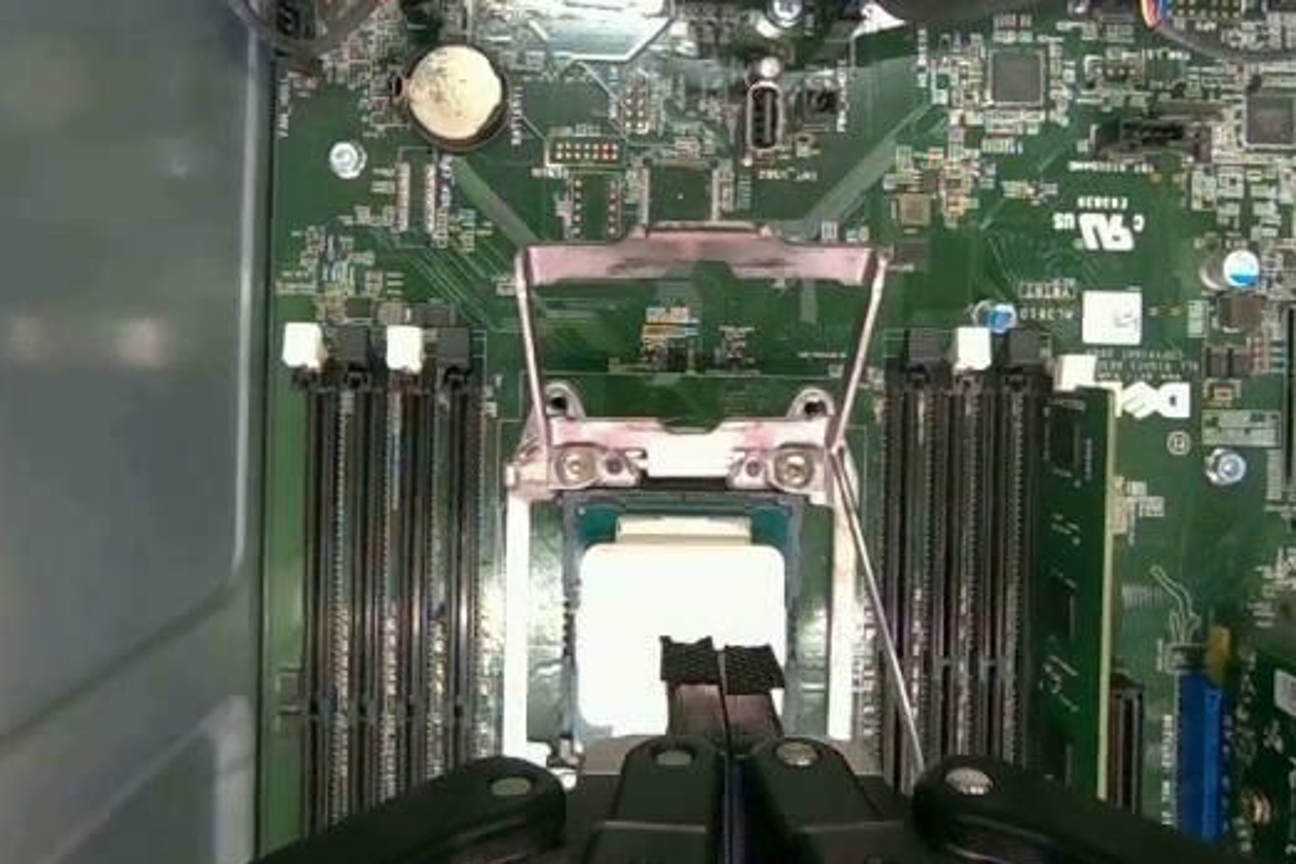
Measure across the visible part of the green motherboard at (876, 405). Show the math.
True span ≈ 22.7 cm
Edge pixels: (269, 405), (1287, 405)
Apparent span = 1287 - 269 = 1018 px
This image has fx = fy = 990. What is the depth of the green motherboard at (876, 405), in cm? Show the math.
Depth = focal length · true span / apparent span = 990 · 22.7 / 1018 = 22.1 cm
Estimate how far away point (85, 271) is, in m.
0.149
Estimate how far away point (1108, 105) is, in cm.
22.0
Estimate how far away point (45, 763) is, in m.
0.141
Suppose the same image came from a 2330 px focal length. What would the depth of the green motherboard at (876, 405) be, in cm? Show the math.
Depth = focal length · true span / apparent span = 2330 · 22.7 / 1018 = 52.0 cm
